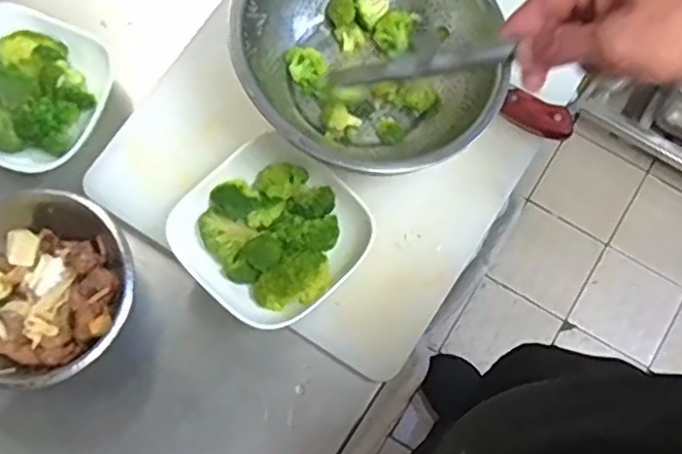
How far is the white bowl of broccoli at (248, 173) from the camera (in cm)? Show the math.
Opposite edges: (208, 295), (330, 173)
Physical span: about 15.5 cm
Apparent span = sqrt((330 - 208)^2 + (295 - 173)^2) = 173 px
Focal length: about 690 px
Distance = focal length * physical span / apparent span = 690 * 15.5 / 173 = 61.8 cm
